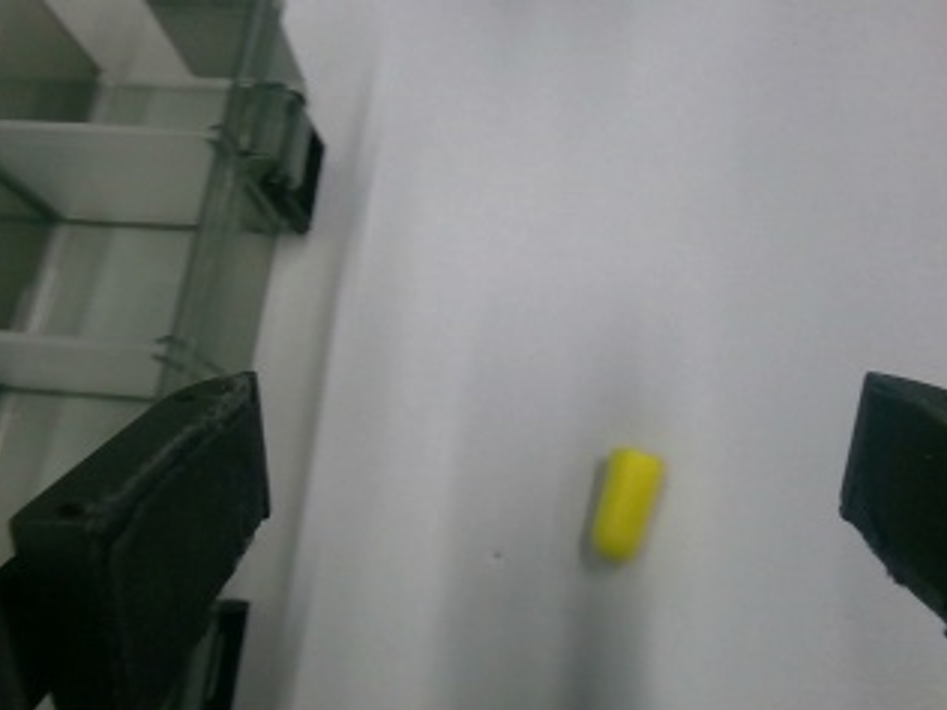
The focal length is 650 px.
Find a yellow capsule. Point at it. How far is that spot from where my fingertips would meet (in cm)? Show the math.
Where the fingertips would meet: pixel (553, 403), depth ≈ 11.4 cm
Yellow capsule: pixel (636, 468), depth ≈ 14.8 cm
Ahead = object depth - fingertip depth = 14.8 - 11.4 = 3.4 cm
Right of the fingertips ≈ 2.2 cm
Down from the fingertips ≈ 1.7 cm
Total distance = √(ahead² + right² + down²) = √(3.4² + 2.2² + 1.7²) = 4.4 cm
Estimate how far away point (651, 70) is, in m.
0.193
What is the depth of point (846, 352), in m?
0.167
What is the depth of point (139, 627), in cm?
6.3
